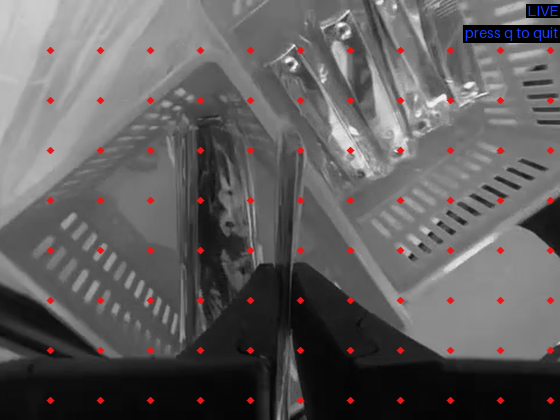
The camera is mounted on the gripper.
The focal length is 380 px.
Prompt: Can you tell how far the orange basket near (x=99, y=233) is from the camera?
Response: 0.19 m

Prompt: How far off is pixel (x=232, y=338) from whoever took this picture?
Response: 0.06 m

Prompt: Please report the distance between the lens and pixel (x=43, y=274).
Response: 0.14 m

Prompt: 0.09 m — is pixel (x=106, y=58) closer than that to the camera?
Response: no

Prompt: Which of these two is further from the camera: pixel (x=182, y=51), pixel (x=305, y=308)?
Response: pixel (x=182, y=51)

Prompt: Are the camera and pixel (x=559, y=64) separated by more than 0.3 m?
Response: no

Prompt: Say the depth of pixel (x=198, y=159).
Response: 0.17 m

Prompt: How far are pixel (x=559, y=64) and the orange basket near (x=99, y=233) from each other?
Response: 0.22 m

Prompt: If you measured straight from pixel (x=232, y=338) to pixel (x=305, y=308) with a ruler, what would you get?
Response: 0.02 m

